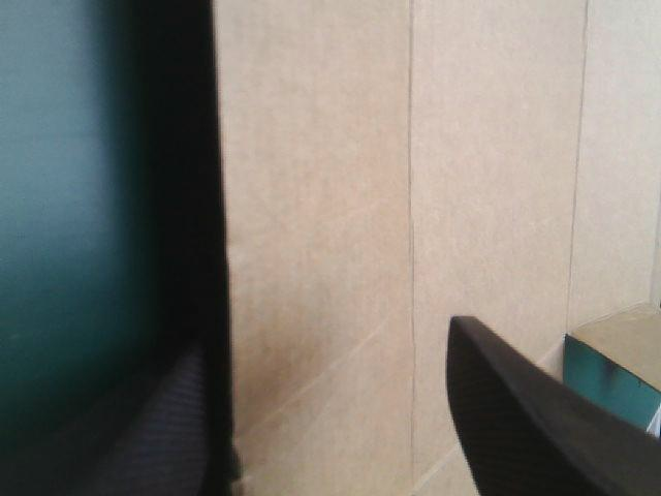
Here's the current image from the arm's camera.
[request] the depth at pixel (183, 324) in cm?
[reply] 12.0
[request] depth of pixel (99, 452)
(in cm)
[reply] 7.0
[request] 20 centimetres: is pixel (61, 28) farther than that from the camera? (yes/no)
[reply] no
[request] What depth would a depth sensor at the camera report for pixel (75, 432) in cm?
[reply] 7.5
[request] So how far away from us is pixel (536, 404) in this picture in cm?
[reply] 8.0
[request] What is the Euclidean distance between pixel (14, 386) and pixel (183, 324) in cm?
[reply] 3.4
[request] Determine whether pixel (14, 386) is located at a distance greater than 4.1 centimetres from the camera. (yes/no)
[reply] yes
[request] distance from camera to pixel (20, 424) in cm?
[reply] 9.9
